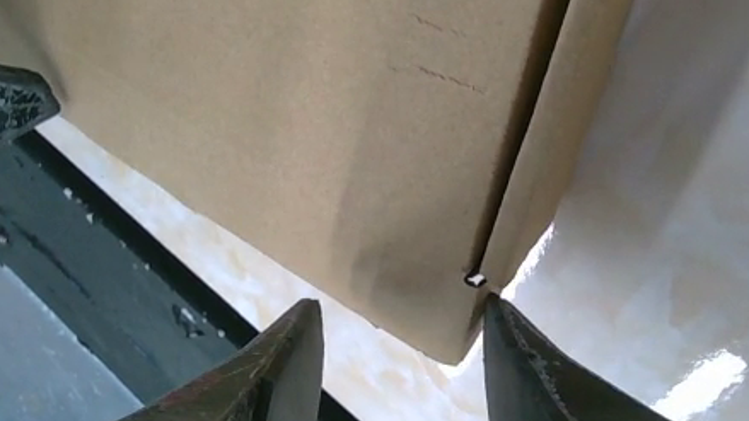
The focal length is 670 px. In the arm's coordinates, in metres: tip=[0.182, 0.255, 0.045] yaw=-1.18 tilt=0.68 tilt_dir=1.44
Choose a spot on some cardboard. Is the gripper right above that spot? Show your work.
Cardboard: pixel (338, 19)
Spot straight below the gripper: (408, 306)
Offset right in the image: about -0.017 m
Offset up in the image: about 0.061 m
Image right, in the arm's axes = (cos(yaw), sin(yaw)) = (cos(-1.18), sin(-1.18)) = (0.381, -0.925)
Image up, in the arm's axes = (-sin(yaw), cos(yaw)) = (0.925, 0.381)
Move = offset right * image right + offset up * image up = -0.017 * (0.381, -0.925) + 0.061 * (0.925, 0.381) = (0.050, 0.039) m
Goal = tip + move = (0.182, 0.255) + (0.050, 0.039) = (0.232, 0.294) m
Distance to move = sqrt(0.050^2 + 0.039^2) = 0.063 m
Lined up (within 0.02 m)? 0.063 >= 0.02, so no
